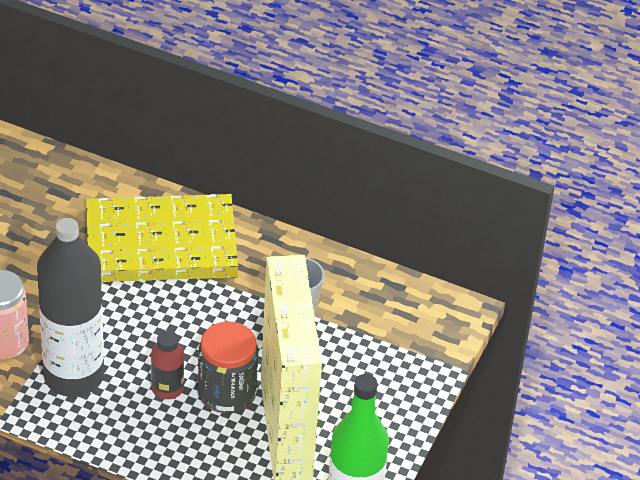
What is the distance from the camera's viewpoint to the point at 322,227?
3.669 m

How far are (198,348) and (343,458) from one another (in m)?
0.338

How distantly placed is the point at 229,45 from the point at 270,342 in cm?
220.8

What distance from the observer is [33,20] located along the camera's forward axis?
3.634 meters

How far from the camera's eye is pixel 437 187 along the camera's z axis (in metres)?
3.493

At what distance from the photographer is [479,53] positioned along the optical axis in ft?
17.179

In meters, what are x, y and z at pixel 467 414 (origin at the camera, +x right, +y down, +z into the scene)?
(0.252, 0.298, 3.829)

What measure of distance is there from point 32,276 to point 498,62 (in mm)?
2063

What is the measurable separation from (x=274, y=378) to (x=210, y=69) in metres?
0.685

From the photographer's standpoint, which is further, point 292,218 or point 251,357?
point 292,218

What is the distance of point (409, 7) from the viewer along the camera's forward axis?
5338 millimetres

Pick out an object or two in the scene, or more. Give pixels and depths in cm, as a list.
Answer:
- bottle [167,366]: 319.1 cm
- book [163,237]: 343.4 cm

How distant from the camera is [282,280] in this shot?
3051mm

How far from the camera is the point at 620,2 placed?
17.683ft

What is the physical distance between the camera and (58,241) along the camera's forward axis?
120.15 inches

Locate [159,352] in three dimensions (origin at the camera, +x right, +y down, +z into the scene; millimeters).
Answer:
(-228, 160, 3187)

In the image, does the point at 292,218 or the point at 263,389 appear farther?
the point at 292,218

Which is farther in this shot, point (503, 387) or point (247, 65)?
point (247, 65)
